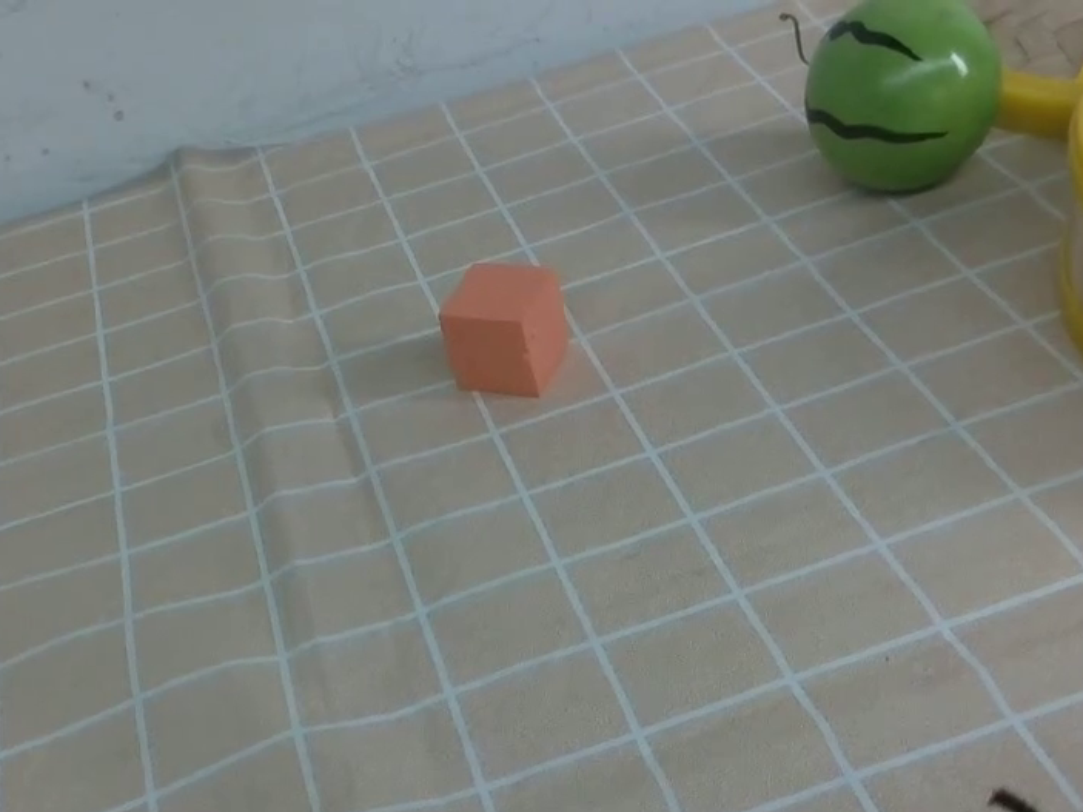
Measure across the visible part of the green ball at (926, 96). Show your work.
Physical span ≈ 7.3 cm
Opposite edges: (806, 96), (999, 96)
Span in pixels = 999 − 806 = 193 px
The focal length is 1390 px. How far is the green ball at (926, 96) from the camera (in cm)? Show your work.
Depth = focal length × physical span ÷ span in pixels = 1390 × 7.3 ÷ 193 = 52.6 cm
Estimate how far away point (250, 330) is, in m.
0.59
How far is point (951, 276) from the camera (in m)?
0.53
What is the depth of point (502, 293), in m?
0.52
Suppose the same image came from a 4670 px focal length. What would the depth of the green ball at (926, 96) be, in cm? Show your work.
Depth = focal length × physical span ÷ span in pixels = 4670 × 7.3 ÷ 193 = 176.6 cm
